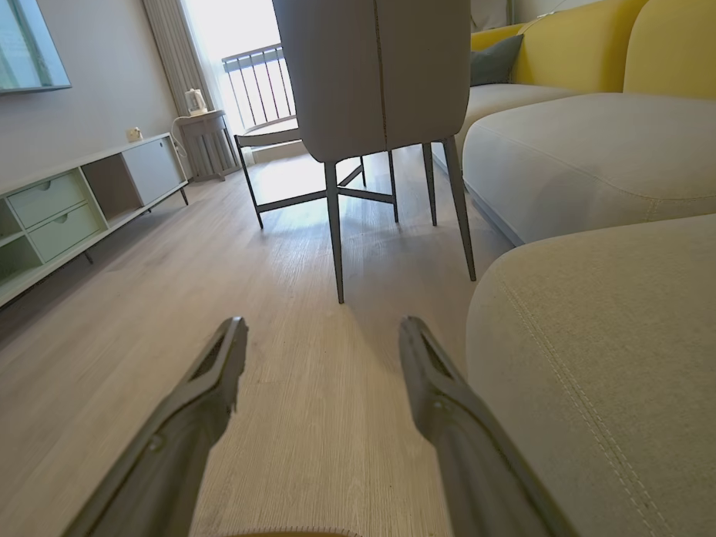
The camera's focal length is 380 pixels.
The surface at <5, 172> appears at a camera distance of 1.75 m.
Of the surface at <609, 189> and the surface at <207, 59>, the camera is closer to the surface at <609, 189>.
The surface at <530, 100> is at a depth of 1.60 m.
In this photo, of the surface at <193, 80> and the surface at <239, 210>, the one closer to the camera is the surface at <239, 210>.
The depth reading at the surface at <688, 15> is 1.19 m.
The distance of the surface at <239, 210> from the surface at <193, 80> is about 1.91 m.
